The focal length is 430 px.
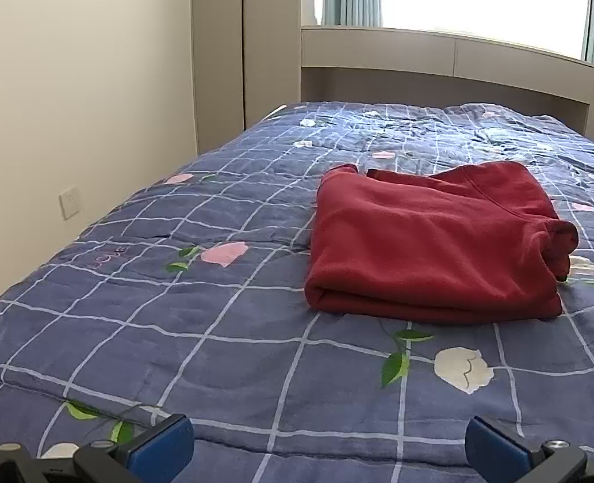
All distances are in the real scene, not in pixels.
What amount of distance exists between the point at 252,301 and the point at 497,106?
127.1cm

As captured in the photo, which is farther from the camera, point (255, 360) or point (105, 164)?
point (105, 164)

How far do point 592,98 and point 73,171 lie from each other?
2.140 m

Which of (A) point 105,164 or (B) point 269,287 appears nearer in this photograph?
(B) point 269,287

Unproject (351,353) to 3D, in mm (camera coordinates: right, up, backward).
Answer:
(34, -69, -258)

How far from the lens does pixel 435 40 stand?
1.683m

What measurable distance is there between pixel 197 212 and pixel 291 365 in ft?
0.926

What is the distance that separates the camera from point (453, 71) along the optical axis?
1718mm

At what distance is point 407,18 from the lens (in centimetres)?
205.1

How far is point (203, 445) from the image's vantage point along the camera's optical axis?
0.647 feet

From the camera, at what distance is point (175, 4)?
67.22 inches

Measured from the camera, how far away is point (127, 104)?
5.011ft

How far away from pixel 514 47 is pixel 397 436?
1.929m

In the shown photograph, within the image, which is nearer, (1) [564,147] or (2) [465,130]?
(1) [564,147]

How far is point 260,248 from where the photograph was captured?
1.309 feet

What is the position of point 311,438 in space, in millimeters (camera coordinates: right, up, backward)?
(6, -99, -201)

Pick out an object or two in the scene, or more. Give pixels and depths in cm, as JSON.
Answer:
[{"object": "folded dark red fleece garment", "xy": [435, 245], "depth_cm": 31.8}]

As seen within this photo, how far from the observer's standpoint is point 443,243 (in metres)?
0.320
